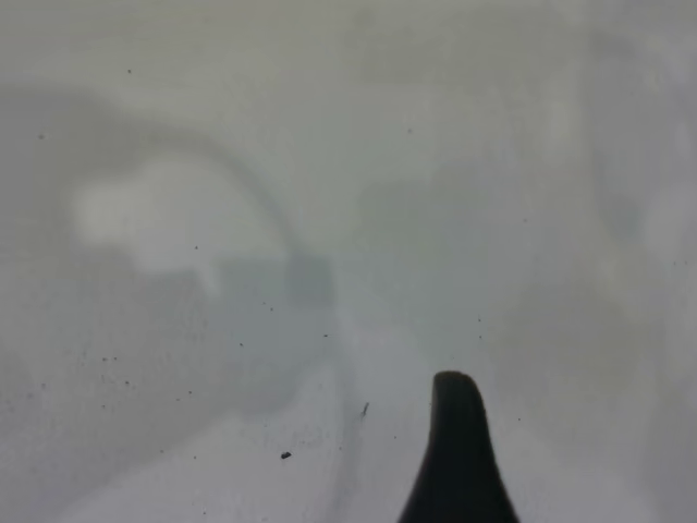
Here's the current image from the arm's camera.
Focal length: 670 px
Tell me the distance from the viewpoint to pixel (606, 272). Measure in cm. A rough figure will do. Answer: 32
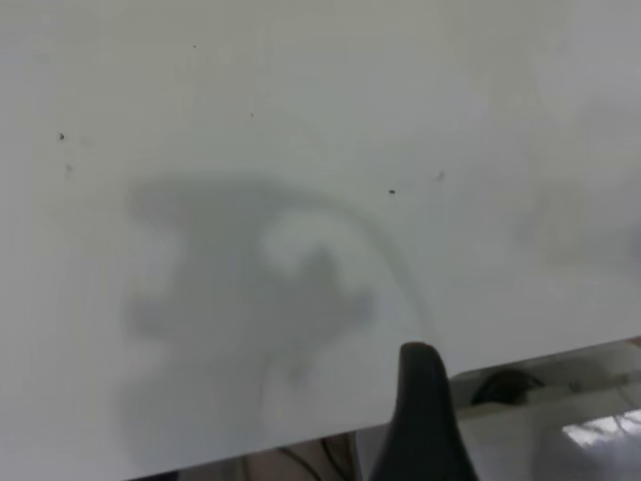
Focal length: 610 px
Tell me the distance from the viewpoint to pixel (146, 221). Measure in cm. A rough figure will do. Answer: 40
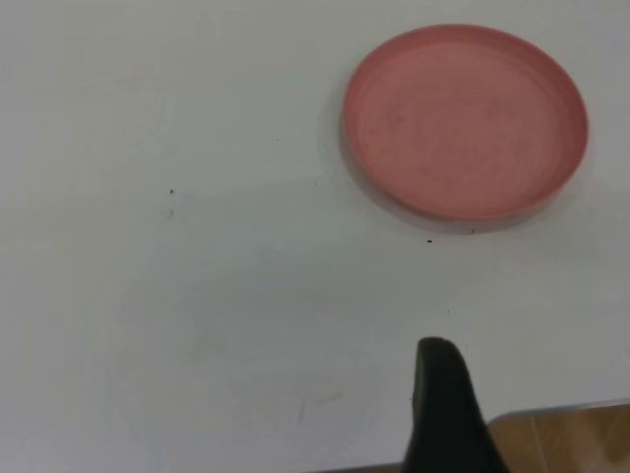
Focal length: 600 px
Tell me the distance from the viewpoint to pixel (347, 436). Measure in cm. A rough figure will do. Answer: 41
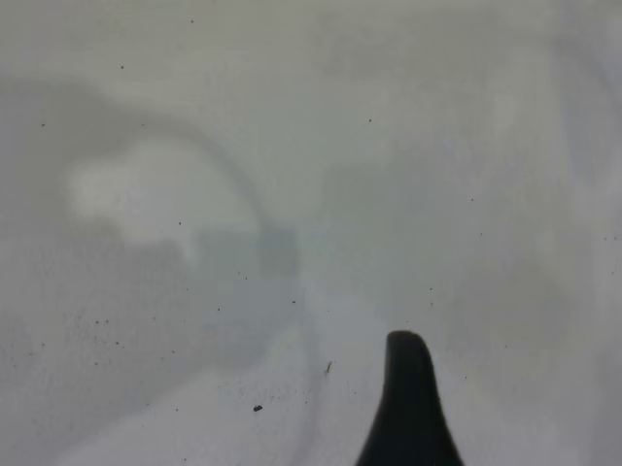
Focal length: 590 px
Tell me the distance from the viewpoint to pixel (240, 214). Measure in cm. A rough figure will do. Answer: 24
